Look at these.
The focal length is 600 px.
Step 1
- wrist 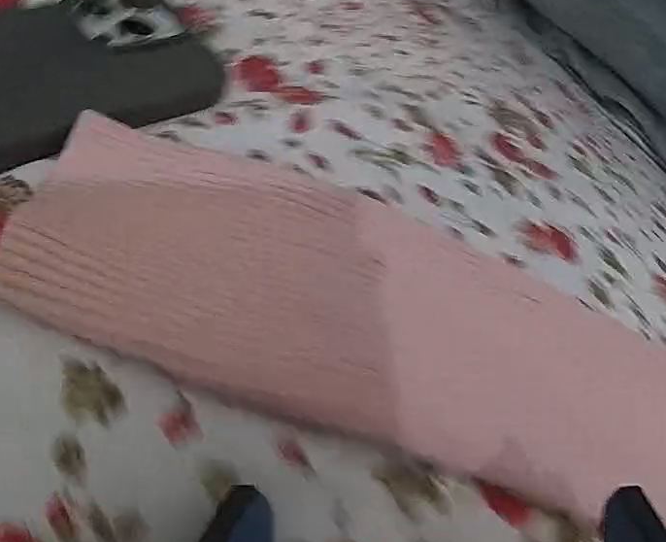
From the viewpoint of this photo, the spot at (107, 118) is 7 inches away.
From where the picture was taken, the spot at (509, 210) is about 9 inches away.
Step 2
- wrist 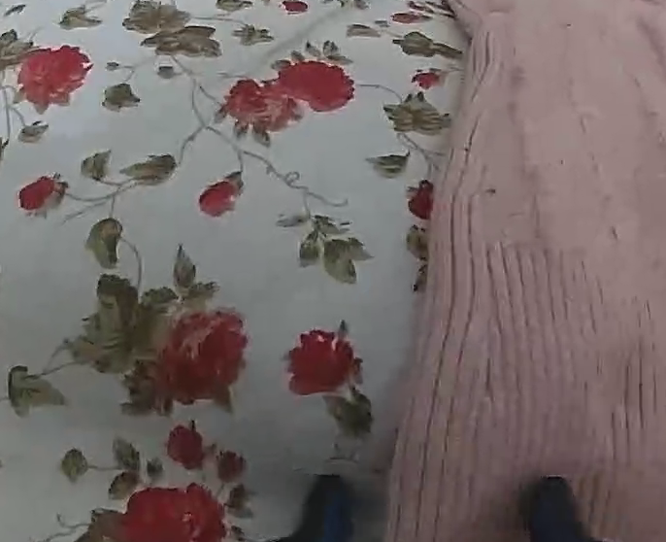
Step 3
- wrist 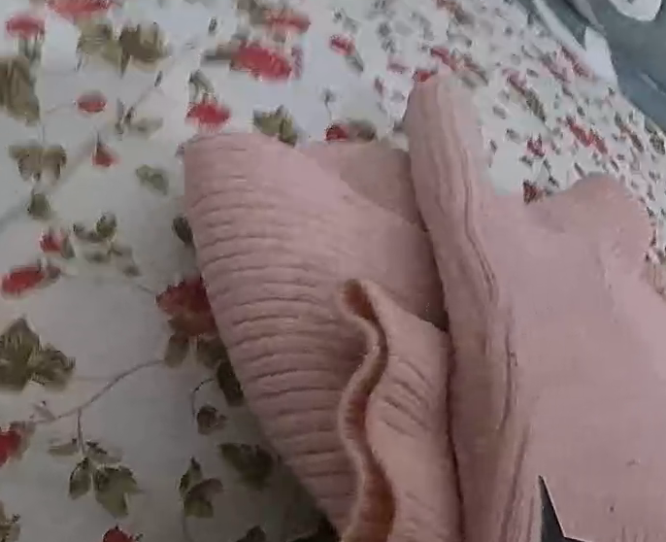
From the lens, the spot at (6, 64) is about 6 inches away.
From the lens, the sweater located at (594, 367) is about 7 inches away.
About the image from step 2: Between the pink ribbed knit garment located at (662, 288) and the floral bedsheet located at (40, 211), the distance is 6 inches.
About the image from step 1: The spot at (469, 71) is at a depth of 13 inches.
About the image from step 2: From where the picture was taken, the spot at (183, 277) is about 5 inches away.
